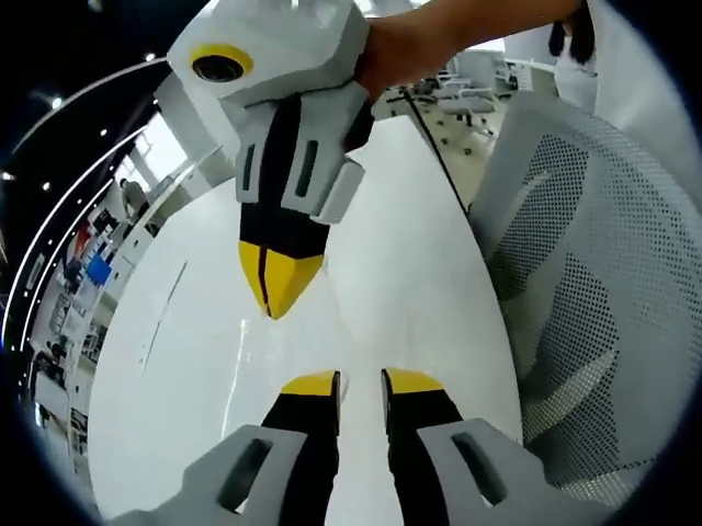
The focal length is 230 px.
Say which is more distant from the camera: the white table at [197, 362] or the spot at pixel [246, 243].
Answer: white table at [197, 362]
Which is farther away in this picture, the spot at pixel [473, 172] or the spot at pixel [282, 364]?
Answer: spot at pixel [473, 172]
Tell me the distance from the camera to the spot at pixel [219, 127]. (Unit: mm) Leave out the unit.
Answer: 3095
